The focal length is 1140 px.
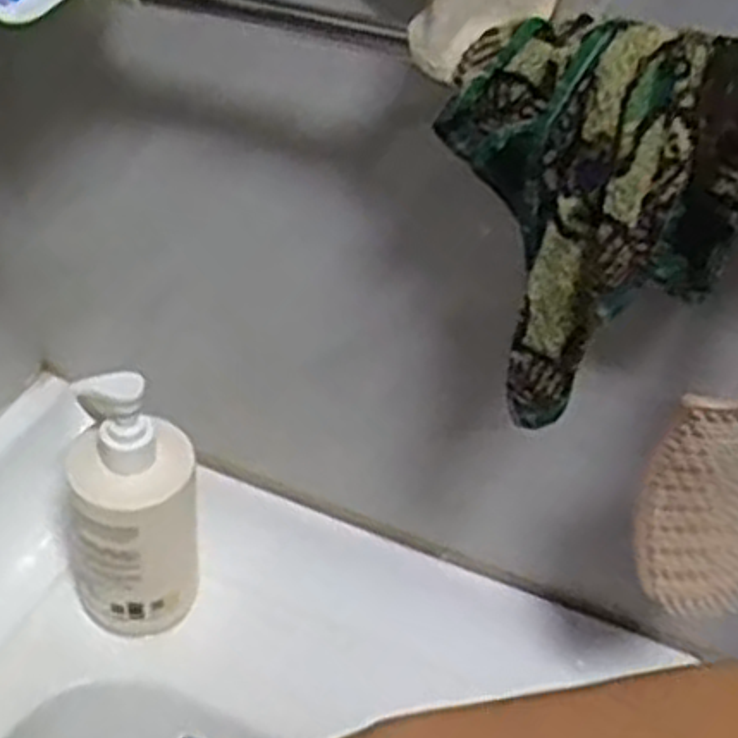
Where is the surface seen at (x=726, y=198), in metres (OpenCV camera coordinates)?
(0.143, -0.069, 0.481)

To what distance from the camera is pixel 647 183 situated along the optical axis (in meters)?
0.438

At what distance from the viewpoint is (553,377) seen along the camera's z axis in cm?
49.8

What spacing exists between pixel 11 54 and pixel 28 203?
0.100m

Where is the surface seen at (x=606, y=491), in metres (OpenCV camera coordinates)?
(0.129, 0.067, 0.652)

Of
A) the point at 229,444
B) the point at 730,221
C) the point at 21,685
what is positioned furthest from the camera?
the point at 229,444

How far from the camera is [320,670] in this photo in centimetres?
71.8

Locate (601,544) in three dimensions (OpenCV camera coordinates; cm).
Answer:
(13.0, 9.9, 67.2)

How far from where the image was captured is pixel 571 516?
26.50 inches

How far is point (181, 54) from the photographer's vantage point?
62.4cm

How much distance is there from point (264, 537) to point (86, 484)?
0.507 feet

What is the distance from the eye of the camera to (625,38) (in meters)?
0.443

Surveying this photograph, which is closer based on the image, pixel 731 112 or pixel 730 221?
pixel 731 112

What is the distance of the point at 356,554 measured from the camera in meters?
0.750

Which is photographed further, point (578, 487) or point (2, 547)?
point (2, 547)

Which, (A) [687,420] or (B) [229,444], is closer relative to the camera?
(A) [687,420]

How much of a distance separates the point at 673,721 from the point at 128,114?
1.500ft

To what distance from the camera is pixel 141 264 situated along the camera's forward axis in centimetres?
72.0

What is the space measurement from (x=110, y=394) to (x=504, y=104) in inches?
11.16

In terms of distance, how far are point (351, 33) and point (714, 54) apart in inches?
6.06

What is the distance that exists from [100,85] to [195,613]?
13.27 inches

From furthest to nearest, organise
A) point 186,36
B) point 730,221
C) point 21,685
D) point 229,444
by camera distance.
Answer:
point 229,444 → point 21,685 → point 186,36 → point 730,221

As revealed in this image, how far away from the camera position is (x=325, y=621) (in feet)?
2.400
